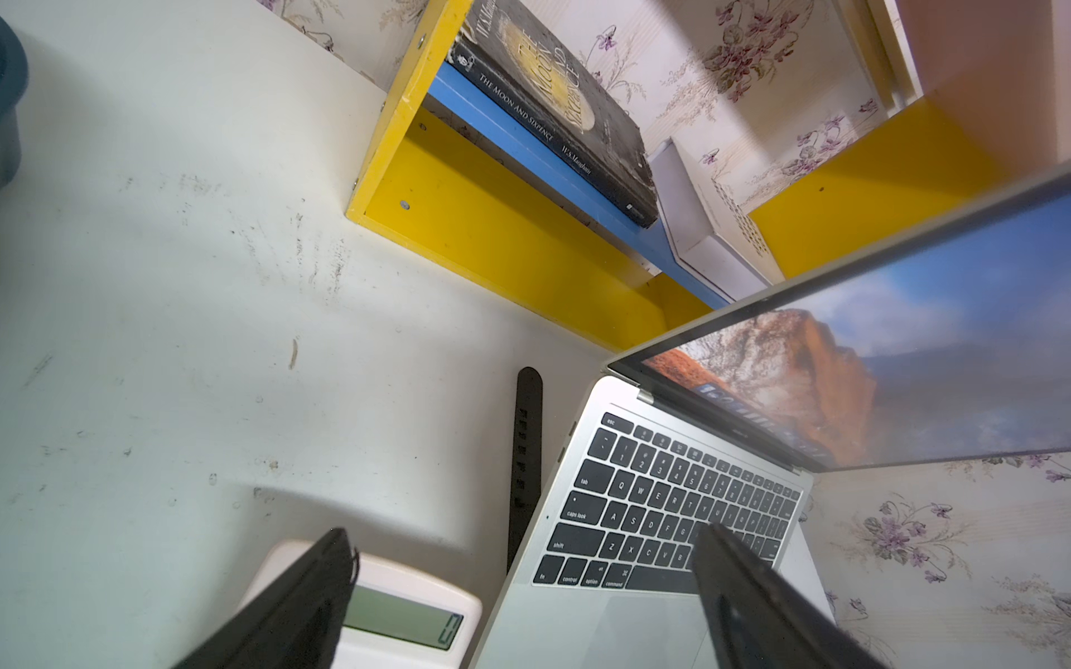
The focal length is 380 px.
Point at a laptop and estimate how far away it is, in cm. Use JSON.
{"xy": [898, 358], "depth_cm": 17.8}
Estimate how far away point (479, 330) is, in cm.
37.0
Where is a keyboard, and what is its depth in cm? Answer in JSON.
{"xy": [652, 486], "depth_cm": 24.1}
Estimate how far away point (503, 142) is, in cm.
27.4
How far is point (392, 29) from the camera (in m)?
0.420
